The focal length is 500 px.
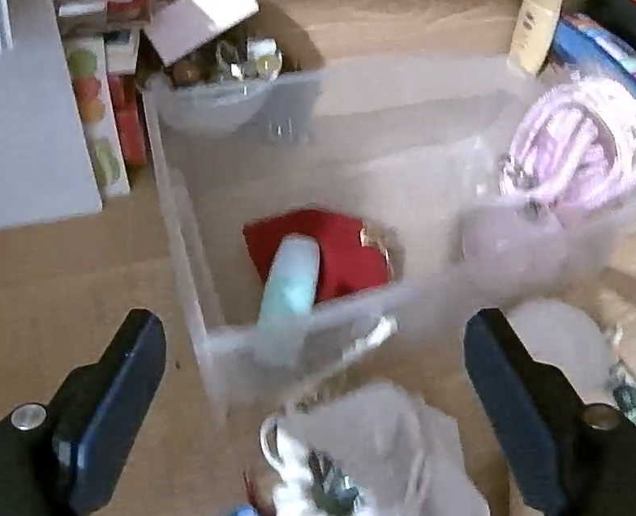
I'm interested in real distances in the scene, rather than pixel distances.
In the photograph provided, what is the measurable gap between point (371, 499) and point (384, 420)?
0.098ft

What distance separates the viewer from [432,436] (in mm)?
173

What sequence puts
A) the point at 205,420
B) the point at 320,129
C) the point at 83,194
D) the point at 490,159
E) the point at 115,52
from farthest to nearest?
the point at 490,159 → the point at 320,129 → the point at 83,194 → the point at 115,52 → the point at 205,420

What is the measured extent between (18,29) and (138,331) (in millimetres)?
190

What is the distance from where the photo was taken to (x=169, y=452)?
0.693 ft

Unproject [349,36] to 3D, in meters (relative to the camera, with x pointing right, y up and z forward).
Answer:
(0.028, 0.193, 0.404)

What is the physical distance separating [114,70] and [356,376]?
8.41 inches

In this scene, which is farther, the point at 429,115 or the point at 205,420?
the point at 429,115

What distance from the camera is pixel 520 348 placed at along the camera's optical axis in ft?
0.31

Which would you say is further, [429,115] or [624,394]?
[429,115]

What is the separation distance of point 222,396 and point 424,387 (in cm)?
10.2

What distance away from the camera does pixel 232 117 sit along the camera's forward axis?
0.28m

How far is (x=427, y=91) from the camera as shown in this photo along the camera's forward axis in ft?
1.05

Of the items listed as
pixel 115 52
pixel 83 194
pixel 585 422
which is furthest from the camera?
pixel 83 194

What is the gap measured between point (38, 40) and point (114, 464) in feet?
0.70

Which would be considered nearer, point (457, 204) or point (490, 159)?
point (457, 204)

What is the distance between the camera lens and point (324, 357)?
20.8 centimetres

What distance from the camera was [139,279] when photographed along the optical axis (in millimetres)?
271

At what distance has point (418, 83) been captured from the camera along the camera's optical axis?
1.026 feet

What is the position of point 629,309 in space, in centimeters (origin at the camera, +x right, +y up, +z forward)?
(19.9, -3.9, 27.6)

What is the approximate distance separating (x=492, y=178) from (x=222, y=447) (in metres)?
0.26

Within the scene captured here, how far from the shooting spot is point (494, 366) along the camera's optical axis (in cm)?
9.6

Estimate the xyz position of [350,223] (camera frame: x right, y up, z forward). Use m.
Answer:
(0.018, 0.018, 0.268)
